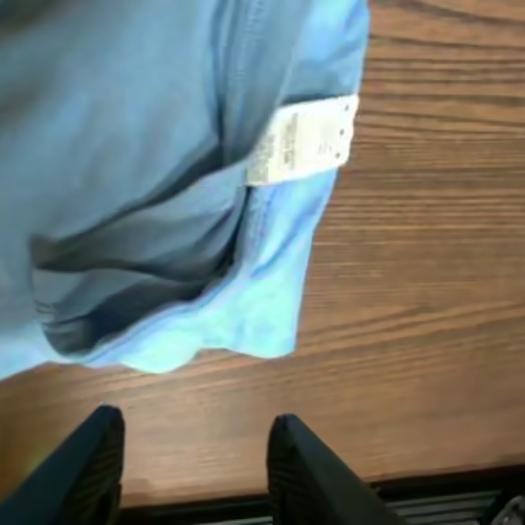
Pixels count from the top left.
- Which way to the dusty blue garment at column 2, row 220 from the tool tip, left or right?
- left
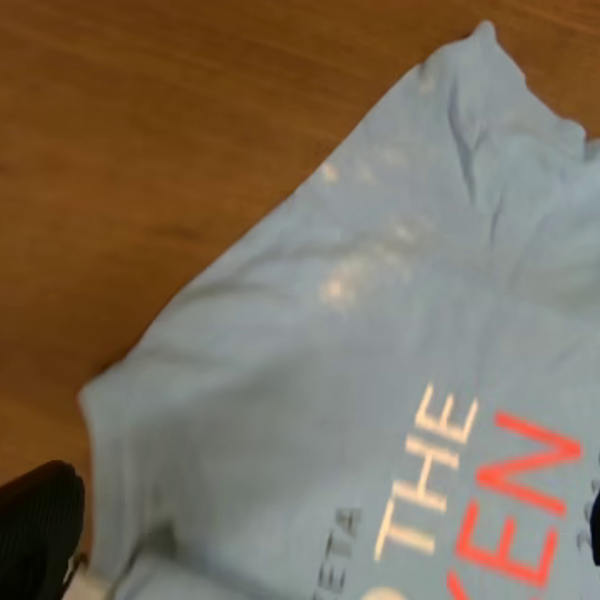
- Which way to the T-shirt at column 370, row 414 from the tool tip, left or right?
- right
